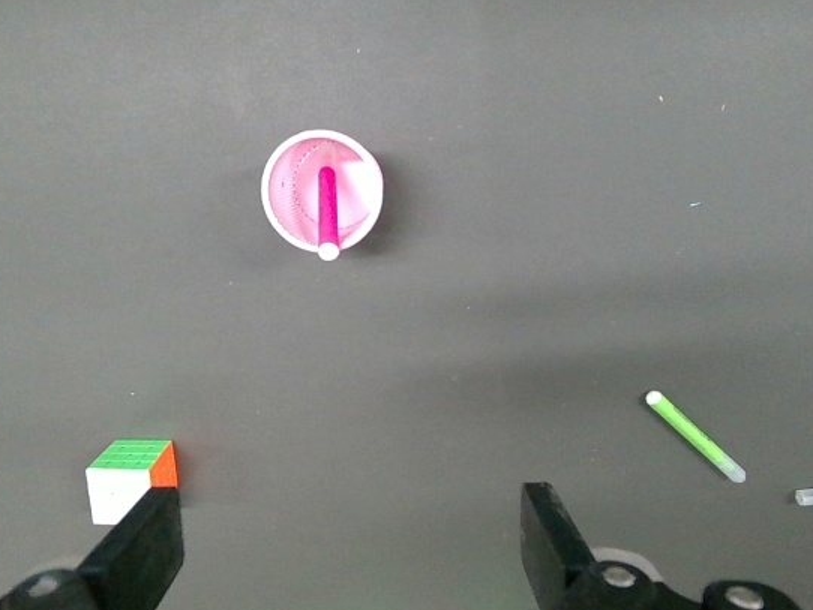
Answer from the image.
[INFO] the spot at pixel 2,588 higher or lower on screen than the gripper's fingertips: Lower.
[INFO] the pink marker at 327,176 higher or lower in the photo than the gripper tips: Higher.
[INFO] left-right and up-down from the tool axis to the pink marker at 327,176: Left 1.6 in, up 5.4 in.
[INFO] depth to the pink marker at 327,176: 18.6 in.
